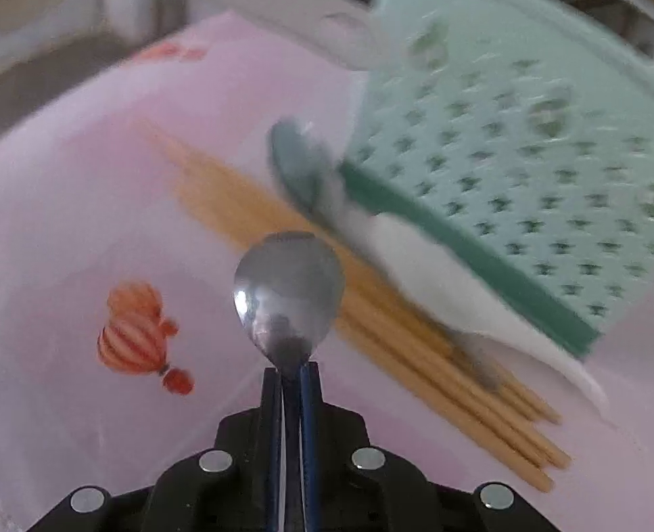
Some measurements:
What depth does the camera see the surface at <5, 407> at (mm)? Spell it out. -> one hundred thirty millimetres
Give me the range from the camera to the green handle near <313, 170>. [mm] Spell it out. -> two hundred thirty-three millimetres
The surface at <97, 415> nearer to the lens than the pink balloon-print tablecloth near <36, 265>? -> yes
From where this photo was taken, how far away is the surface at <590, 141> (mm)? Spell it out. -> one hundred forty millimetres
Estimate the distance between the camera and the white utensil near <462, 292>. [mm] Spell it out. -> two hundred seven millimetres
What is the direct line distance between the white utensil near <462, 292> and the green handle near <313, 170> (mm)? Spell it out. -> one hundred six millimetres
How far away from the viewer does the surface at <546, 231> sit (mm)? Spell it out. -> one hundred seventy-seven millimetres
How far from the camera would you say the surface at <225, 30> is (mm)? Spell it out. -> three hundred eighty-three millimetres
